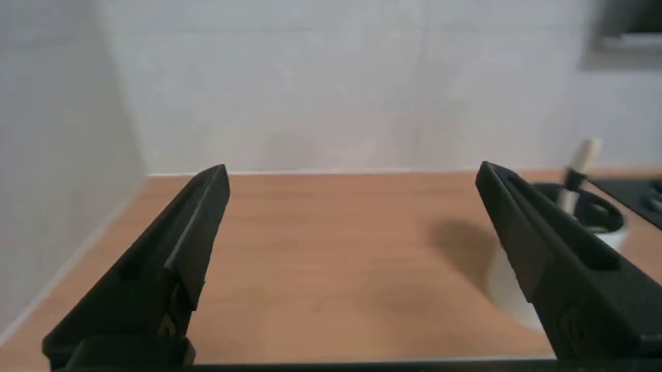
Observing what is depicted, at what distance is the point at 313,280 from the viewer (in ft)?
2.066

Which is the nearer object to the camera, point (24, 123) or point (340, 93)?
point (24, 123)

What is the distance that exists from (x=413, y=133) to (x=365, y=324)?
2.004ft

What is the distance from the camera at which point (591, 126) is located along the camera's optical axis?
100.6cm

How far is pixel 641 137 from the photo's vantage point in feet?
3.420

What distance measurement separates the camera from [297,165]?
101.6 centimetres

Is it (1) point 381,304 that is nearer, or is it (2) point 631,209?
(1) point 381,304

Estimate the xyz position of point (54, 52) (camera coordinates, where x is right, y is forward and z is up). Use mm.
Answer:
(-535, 642, 270)

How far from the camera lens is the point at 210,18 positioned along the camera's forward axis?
0.799m

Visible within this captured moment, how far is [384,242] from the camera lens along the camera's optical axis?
0.733m

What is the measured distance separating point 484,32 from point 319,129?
499 millimetres

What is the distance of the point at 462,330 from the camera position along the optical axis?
0.541m

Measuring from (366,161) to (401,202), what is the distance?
19.8 centimetres

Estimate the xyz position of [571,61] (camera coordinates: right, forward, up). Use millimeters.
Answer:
(662, 900, 354)

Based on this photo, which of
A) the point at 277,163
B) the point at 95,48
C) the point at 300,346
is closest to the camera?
the point at 300,346

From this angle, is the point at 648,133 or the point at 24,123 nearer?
the point at 24,123

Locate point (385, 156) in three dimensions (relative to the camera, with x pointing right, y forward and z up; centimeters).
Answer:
(16.9, 101.7, 10.3)

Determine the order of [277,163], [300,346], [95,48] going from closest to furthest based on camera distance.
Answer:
[300,346] < [95,48] < [277,163]

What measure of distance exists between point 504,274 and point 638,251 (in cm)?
43.3

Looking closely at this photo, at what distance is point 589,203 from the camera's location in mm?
520

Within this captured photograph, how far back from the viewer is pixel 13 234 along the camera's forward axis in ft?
1.810

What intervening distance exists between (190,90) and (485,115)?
824 millimetres

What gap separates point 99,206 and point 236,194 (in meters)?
0.311
